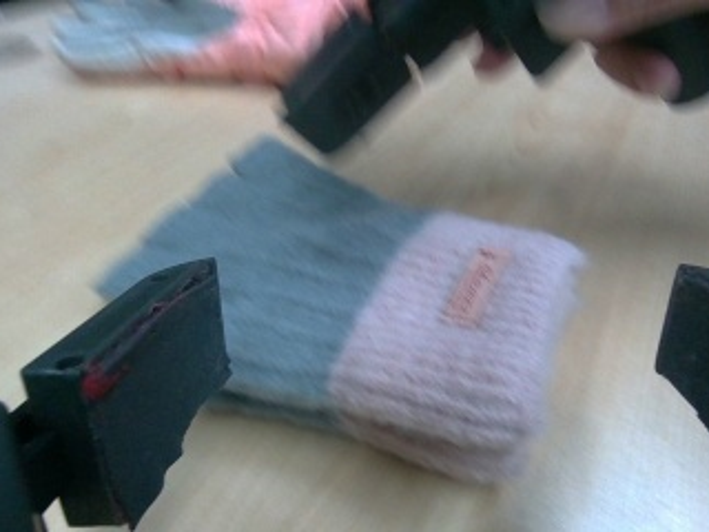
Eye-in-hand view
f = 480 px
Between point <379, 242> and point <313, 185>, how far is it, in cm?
about 5.0 cm
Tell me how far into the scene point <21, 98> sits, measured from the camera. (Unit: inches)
about 12.8 in
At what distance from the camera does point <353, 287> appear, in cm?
about 16.4 cm
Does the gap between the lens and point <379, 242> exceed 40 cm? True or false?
false
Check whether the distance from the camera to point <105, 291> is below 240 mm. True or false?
true
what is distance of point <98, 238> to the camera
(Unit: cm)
about 21.7 cm
